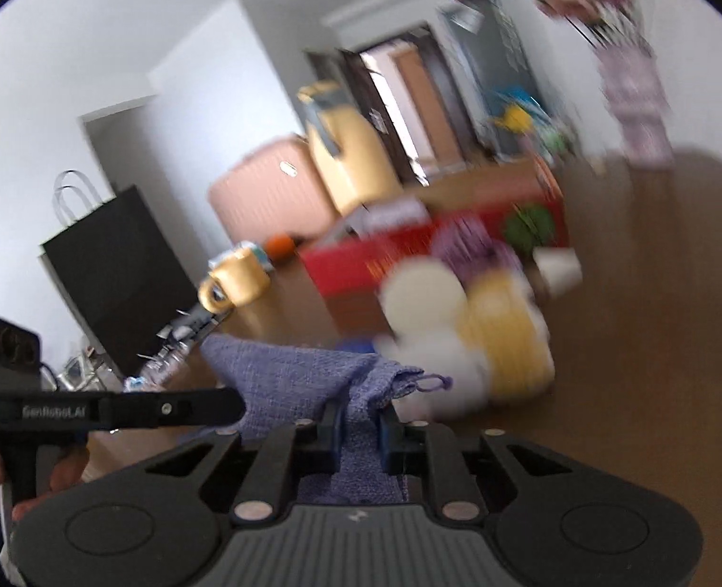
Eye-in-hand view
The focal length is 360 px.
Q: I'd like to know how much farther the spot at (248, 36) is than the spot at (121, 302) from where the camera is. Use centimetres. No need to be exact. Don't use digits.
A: One hundred seventy-nine centimetres.
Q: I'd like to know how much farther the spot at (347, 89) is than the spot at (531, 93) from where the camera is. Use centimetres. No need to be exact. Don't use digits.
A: One hundred forty-three centimetres.
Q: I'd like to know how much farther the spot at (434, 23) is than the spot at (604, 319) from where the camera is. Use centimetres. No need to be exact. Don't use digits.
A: Three hundred thirty centimetres.
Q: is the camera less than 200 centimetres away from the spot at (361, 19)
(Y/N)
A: N.
